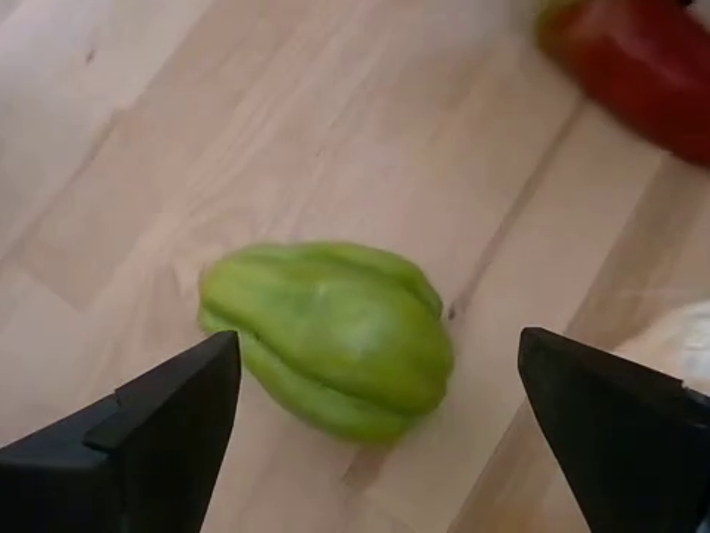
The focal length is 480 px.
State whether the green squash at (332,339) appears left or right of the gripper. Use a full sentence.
Relative to the gripper, the green squash at (332,339) is on the left.
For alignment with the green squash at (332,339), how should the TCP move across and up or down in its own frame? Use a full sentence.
The sideways and vertical offset from the gripper's axis to the green squash at (332,339) is 1.0 cm left and 2.3 cm down.
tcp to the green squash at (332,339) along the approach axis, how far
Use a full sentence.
The approach depth from the fingertips to the green squash at (332,339) is about 5.0 cm.
